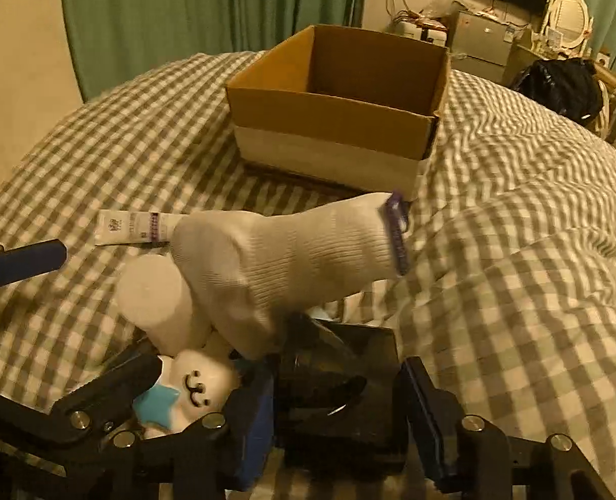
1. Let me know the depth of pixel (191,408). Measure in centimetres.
11.6 centimetres, roughly.
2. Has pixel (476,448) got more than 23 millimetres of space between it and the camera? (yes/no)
yes
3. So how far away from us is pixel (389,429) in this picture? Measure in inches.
It's roughly 3.4 inches from the lens.
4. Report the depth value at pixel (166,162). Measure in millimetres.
Roughly 269 millimetres from the viewpoint.
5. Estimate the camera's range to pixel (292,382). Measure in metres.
Roughly 0.099 metres.
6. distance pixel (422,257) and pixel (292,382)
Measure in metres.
Estimated: 0.139 metres.
